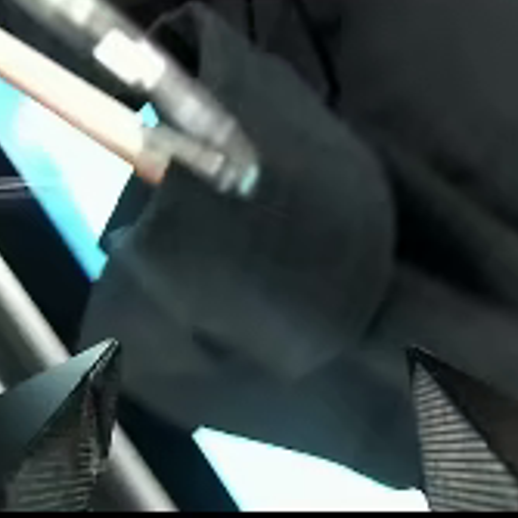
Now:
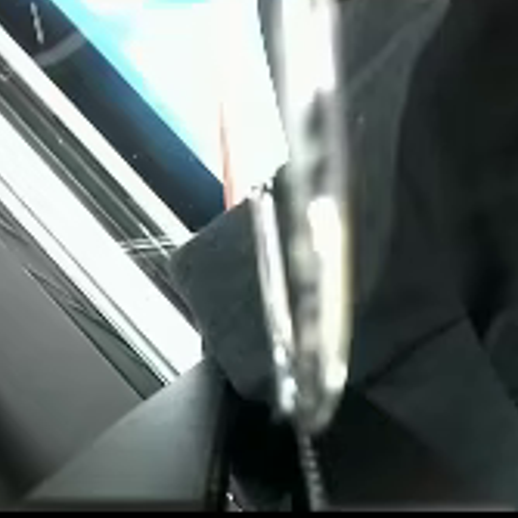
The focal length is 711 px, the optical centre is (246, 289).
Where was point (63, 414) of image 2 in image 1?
out of view
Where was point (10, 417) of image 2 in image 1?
out of view
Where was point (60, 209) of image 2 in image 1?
out of view
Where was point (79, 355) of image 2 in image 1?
out of view
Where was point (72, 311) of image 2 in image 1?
out of view
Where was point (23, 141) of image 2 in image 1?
out of view
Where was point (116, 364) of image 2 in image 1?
out of view
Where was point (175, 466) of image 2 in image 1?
on the gripper
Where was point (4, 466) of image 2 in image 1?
out of view
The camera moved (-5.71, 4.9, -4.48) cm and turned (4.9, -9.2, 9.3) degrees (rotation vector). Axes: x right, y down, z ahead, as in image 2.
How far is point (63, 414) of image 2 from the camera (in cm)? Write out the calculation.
Match in image 1: out of view, so can't triangulate
Estimated depth ≈ 50.9 cm
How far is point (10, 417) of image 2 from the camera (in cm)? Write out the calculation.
Match in image 1: out of view, so can't triangulate
Estimated depth ≈ 51.9 cm
